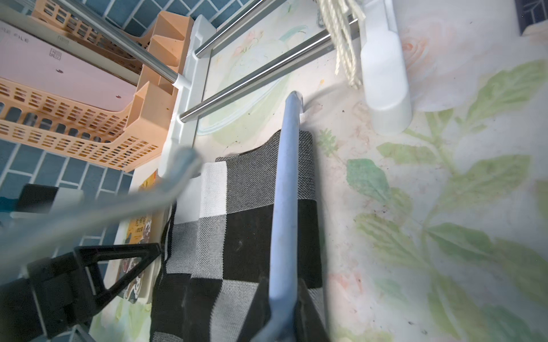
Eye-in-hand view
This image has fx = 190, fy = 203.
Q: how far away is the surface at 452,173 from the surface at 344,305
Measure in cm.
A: ~13.4 cm.
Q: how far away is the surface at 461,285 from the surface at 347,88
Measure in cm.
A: ~19.7 cm.
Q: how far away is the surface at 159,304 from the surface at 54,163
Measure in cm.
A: ~48.5 cm.
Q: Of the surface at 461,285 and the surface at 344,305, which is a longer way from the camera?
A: The surface at 344,305.
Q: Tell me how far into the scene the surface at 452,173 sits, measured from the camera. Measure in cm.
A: ~15.1 cm.
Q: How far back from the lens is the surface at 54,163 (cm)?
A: ~48.9 cm.
